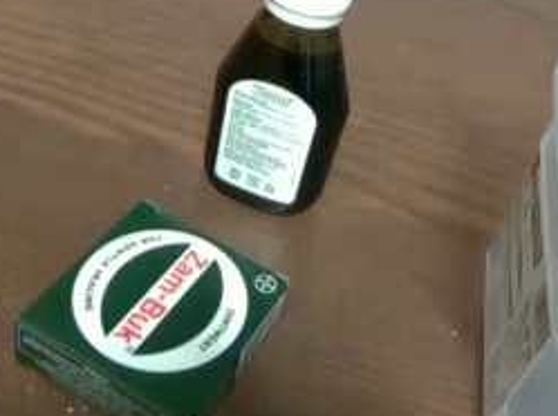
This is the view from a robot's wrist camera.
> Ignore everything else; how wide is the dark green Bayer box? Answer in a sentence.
A grasp on the dark green Bayer box requires a jaw opening of about 63 millimeters.
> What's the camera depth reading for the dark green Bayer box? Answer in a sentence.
The depth at the dark green Bayer box is 229 millimeters.
